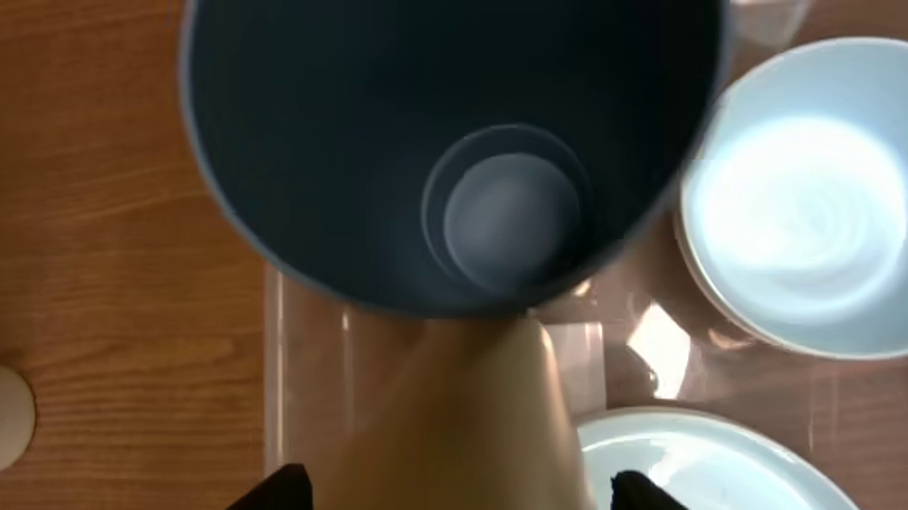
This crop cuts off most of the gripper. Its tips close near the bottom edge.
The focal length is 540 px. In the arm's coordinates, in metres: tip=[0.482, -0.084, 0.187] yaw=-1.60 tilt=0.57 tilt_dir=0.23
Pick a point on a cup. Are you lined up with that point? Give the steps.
Cup: pixel (838, 240)
Spot straight below the gripper: (523, 399)
Offset right in the picture ≈ 0.140 m
Offset up in the picture ≈ 0.074 m
Picture right, in the arm's axes = (cos(yaw), sin(yaw)) = (cos(-1.60), sin(-1.60)) = (-0.029, -1.000)
Picture up, in the arm's axes = (-sin(yaw), cos(yaw)) = (1.000, -0.029)
Move = offset right × picture right + offset up × picture up = 0.140 × (-0.029, -1.000) + 0.074 × (1.000, -0.029) = (0.070, -0.142) m
Target = tip + move = (0.482, -0.084) + (0.070, -0.142) = (0.552, -0.226) m
Distance to move = √(0.070² + (-0.142)²) = 0.158 m
Lined up (within 0.02 m)? 0.158 ≥ 0.02, so no
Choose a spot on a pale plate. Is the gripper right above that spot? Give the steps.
Pale plate: pixel (765, 499)
Spot straight below the gripper: (523, 399)
Offset right in the picture ≈ 0.110 m
Offset up in the picture ≈ -0.041 m
Picture right, in the arm's axes = (cos(yaw), sin(yaw)) = (cos(-1.60), sin(-1.60)) = (-0.029, -1.000)
Picture up, in the arm's axes = (-sin(yaw), cos(yaw)) = (1.000, -0.029)
Move = offset right × picture right + offset up × picture up = 0.110 × (-0.029, -1.000) + (-0.041) × (1.000, -0.029) = (-0.044, -0.109) m
Target = tip + move = (0.482, -0.084) + (-0.044, -0.109) = (0.438, -0.193) m
Distance to move = √((-0.044)² + (-0.109)²) = 0.118 m
Lined up (within 0.02 m)? 0.118 ≥ 0.02, so no
